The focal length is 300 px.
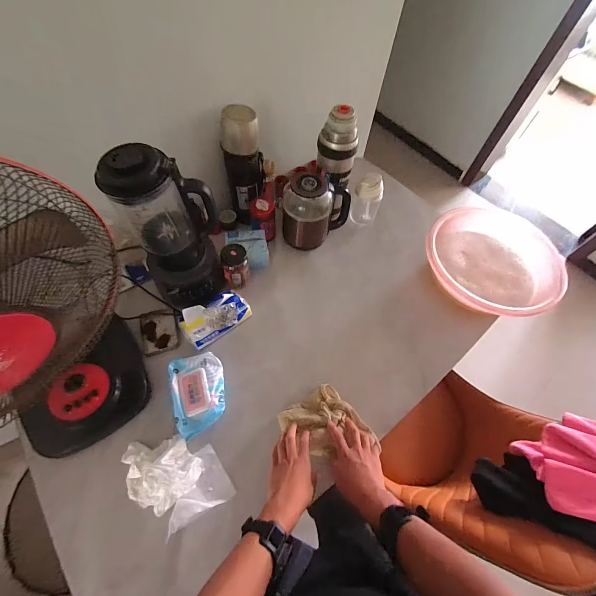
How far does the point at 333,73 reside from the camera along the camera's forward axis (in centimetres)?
130.0

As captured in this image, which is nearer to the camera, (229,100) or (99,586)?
(99,586)

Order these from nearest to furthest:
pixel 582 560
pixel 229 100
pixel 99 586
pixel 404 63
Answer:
pixel 582 560, pixel 99 586, pixel 229 100, pixel 404 63

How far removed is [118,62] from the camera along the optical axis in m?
0.597

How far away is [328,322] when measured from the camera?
844 millimetres

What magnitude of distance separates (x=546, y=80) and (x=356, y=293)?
1787 millimetres

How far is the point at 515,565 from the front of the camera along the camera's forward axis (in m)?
0.498

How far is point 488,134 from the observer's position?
186.6 centimetres

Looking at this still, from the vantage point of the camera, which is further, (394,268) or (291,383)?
(394,268)

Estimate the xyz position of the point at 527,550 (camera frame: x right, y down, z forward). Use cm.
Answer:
(38.4, 42.3, 50.1)

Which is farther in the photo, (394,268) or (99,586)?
(394,268)

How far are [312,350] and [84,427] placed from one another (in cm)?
53.8

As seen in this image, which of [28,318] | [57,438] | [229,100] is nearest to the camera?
[28,318]

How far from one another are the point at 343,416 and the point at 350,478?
131 mm

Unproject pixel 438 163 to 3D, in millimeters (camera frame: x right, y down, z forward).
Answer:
(1048, -1000, 2228)

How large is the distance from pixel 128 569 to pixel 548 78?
8.437 ft

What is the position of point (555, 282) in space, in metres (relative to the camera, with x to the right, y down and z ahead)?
(0.698, -0.043, 0.810)

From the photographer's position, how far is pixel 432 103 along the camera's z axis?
2019 mm

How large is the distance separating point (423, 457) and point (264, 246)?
0.812 meters

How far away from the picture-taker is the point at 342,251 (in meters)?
0.940

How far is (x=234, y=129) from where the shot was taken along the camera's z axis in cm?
71.8

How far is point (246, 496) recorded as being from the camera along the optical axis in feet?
1.996

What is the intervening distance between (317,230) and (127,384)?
620mm
